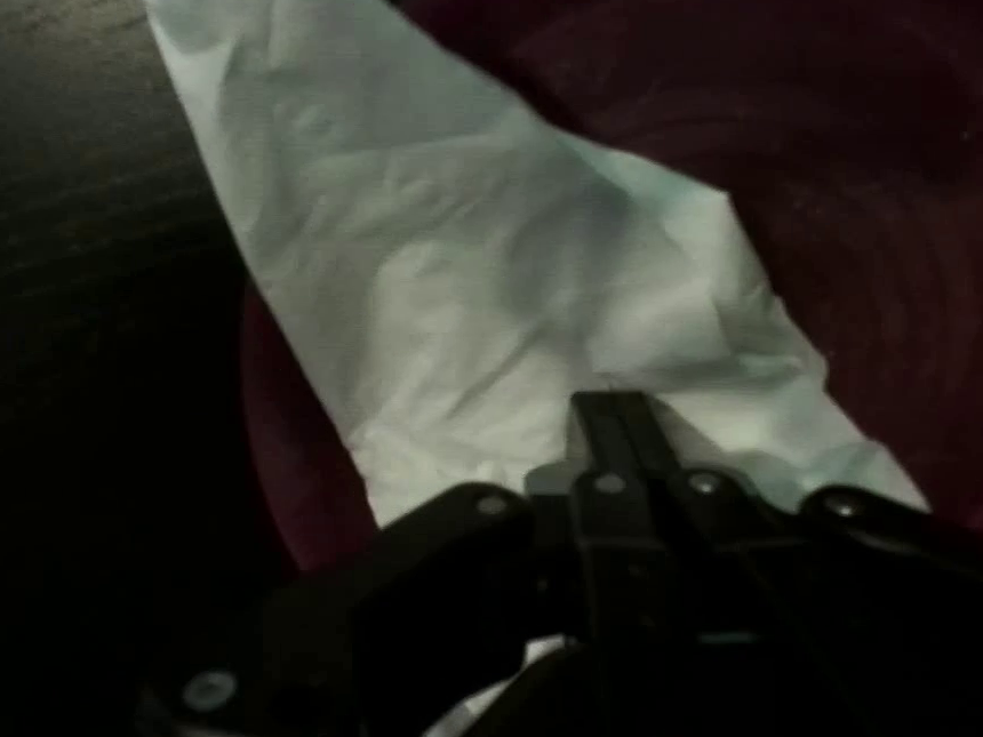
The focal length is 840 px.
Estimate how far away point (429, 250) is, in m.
0.166
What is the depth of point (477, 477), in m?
0.173
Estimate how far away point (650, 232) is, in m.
0.162
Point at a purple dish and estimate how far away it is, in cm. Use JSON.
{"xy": [890, 233], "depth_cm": 16.8}
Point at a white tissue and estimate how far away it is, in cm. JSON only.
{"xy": [446, 246], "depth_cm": 16.6}
